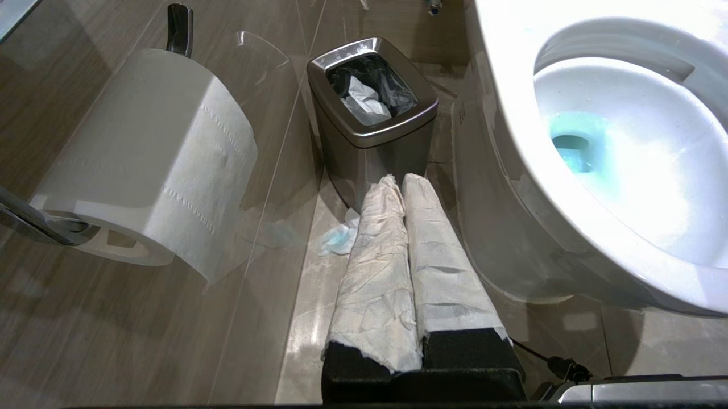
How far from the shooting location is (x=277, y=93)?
57.5cm

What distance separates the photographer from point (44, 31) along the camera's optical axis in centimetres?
21.1

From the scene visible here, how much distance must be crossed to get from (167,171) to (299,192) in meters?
0.566

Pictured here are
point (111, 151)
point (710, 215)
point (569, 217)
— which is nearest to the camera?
point (111, 151)

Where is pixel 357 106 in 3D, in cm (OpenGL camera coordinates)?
(-1.7, 20.4, -71.9)

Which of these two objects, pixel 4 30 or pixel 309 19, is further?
pixel 309 19

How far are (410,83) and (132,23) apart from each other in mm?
476

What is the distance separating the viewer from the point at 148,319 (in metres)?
0.331

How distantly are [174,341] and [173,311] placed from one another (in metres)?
0.034

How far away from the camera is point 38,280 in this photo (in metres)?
0.226

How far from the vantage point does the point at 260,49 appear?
1.600ft

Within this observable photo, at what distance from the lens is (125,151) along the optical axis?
0.607 feet

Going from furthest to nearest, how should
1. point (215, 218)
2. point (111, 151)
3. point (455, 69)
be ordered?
point (455, 69) > point (215, 218) > point (111, 151)

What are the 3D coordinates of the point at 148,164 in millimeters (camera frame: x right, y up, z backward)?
(-111, 24, -186)

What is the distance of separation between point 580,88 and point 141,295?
68.2cm

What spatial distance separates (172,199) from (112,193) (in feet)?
0.086

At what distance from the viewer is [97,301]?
0.892ft

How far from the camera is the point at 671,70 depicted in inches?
21.95

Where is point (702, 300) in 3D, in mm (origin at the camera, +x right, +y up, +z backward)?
(307, -82, -336)

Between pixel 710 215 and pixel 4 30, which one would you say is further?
pixel 710 215

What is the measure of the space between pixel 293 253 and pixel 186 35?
55.5 centimetres

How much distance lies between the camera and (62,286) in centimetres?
24.2

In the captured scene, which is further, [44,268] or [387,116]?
[387,116]
